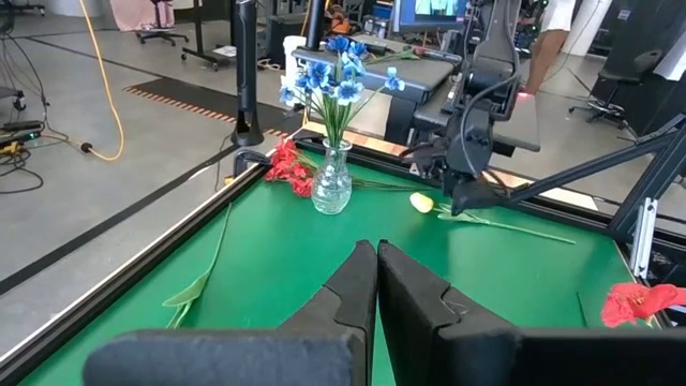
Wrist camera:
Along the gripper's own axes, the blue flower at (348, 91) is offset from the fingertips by 0.8 cm to the left, 2.8 cm up and 39.0 cm forward.
